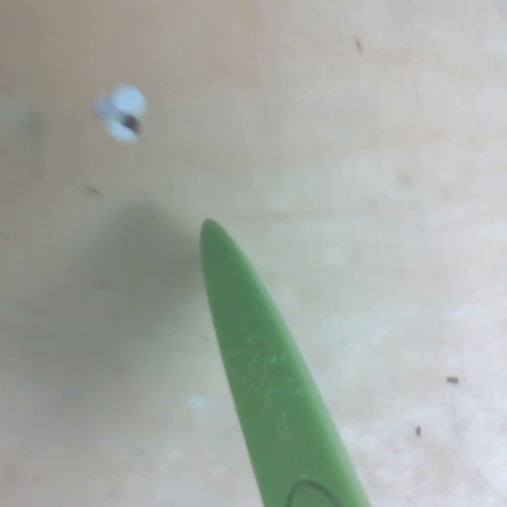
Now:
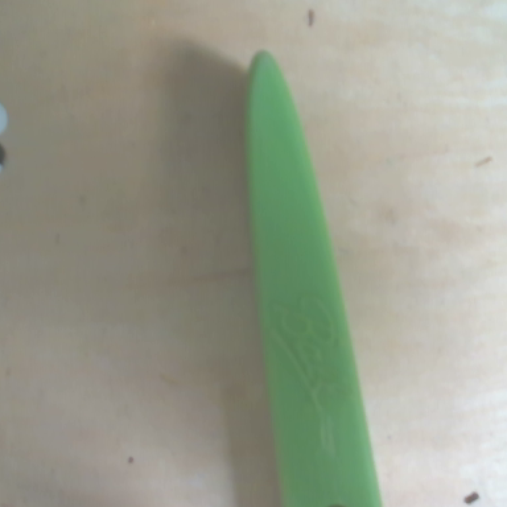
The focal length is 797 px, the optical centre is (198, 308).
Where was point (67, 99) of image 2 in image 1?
[186, 88]
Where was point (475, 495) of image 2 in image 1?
[457, 379]
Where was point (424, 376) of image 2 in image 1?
[425, 293]
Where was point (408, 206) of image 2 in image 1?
[419, 173]
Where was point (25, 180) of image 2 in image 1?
[154, 142]
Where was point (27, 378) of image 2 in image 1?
[146, 279]
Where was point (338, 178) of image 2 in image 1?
[371, 151]
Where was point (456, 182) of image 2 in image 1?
[453, 158]
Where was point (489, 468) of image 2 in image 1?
[468, 360]
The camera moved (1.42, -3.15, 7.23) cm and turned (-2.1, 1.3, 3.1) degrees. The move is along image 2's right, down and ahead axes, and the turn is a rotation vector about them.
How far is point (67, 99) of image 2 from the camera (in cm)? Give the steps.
Match in image 1: (186, 88)
Lens distortion: small
Corrected for the turn = (186, 88) rotated by (2.1, -1.3, -3.1) degrees = (155, 58)
Shift in x = 155 − 67 = 88 px
Pixels from centre = 155 − 198 = -43 px
Depth = (focal length × move right − pixels from centre × move ahead) ÷ shift = (797 × 1.42 − (-43) × 7.23) ÷ 88 = (1131.74 − (-310.89)) ÷ 88 = 1442.63 ÷ 88 = 16.4 cm
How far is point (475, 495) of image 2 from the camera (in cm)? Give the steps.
Match in image 1: (457, 379)
Lens distortion: small
Corrected for the turn = (457, 379) rotated by (2.1, -1.3, -3.1) degrees = (439, 336)
Shift in y = 336 − 495 = -159 px
Pixels from centre = 336 − 308 = 28 px
Depth = (focal length × move down − pixels from centre × move ahead) ÷ shift = (797 × (-3.15) − 28 × 7.23) ÷ (-159) = (-2510.55 − 202.44) ÷ (-159) = -2712.99 ÷ (-159) = 17.1 cm
